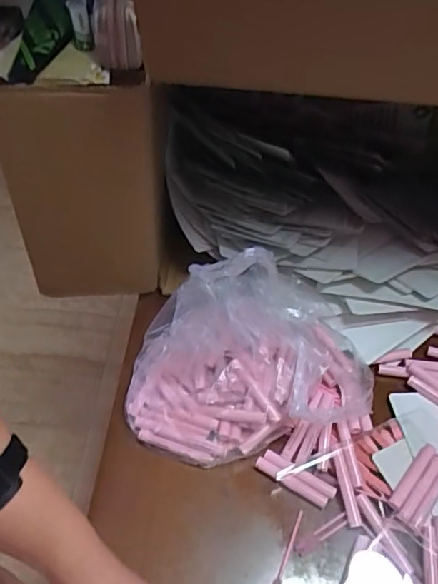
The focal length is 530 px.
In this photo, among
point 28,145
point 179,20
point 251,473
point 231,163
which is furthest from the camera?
point 231,163

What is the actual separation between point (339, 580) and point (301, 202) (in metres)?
0.434

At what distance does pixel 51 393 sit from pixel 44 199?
3.738 ft

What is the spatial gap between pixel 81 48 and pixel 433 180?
1.656 metres

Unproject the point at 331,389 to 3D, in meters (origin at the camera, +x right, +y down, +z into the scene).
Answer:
(0.139, 0.120, 0.661)

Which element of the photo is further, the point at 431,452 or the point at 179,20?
the point at 431,452

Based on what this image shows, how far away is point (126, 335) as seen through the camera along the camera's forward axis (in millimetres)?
1598

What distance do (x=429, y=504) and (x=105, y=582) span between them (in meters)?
0.348

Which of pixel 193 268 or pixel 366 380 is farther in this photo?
pixel 366 380

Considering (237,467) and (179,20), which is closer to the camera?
(179,20)

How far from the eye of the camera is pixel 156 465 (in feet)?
2.046

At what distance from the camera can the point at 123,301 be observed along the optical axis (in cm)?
168.0

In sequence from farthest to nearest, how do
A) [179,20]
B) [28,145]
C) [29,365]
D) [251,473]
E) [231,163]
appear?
[29,365] → [231,163] → [251,473] → [28,145] → [179,20]

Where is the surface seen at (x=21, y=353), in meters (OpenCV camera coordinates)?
(-0.637, 0.198, 1.717)

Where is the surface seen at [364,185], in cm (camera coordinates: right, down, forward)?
(20.4, -14.9, 74.9)

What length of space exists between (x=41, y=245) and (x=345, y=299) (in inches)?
15.39

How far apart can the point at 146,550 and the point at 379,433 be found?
0.967 feet

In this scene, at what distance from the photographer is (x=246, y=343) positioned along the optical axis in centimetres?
62.2

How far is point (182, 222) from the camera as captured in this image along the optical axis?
2.431ft

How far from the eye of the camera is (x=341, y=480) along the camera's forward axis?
59.7cm

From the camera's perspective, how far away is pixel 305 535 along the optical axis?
0.569 m

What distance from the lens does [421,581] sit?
542 mm

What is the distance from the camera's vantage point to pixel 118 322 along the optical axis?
5.466 feet
